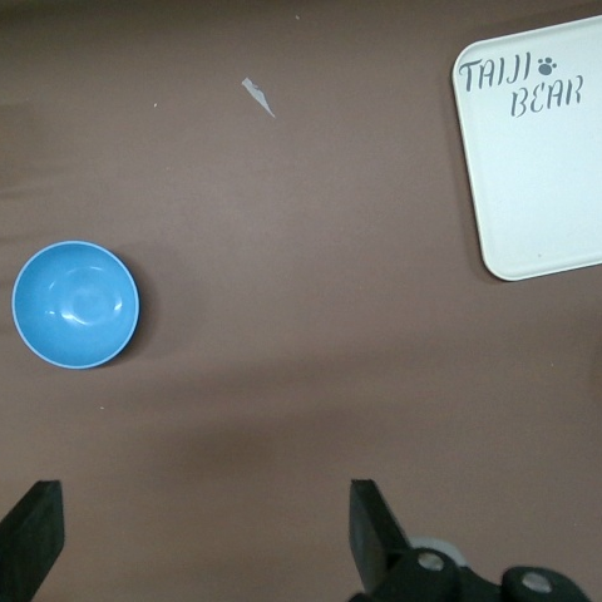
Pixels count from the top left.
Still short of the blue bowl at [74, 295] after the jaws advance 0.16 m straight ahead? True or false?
true
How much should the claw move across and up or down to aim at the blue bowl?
0.176 m to the left / 0.041 m up
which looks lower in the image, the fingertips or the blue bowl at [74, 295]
the fingertips
